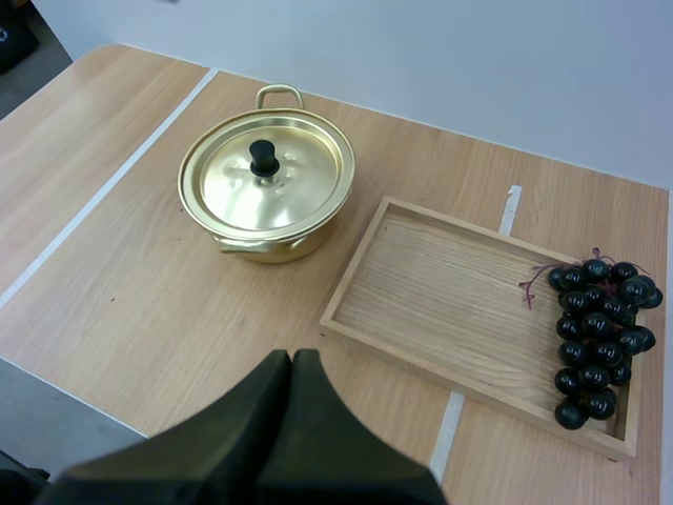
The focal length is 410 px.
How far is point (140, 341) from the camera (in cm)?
38.4
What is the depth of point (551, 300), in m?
0.382
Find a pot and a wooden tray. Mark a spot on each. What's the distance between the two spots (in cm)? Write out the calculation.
Pot: pixel (265, 181), depth ≈ 38.1 cm
Wooden tray: pixel (428, 295), depth ≈ 39.0 cm
Difference across the image ≈ 18.7 cm
Depth difference = 39.0 − 38.1 = 0.9 cm
Straight-line distance = √(difference across the image² + depth difference²) = √(18.7² + 0.9²) = 18.7 cm
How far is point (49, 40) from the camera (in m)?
2.015
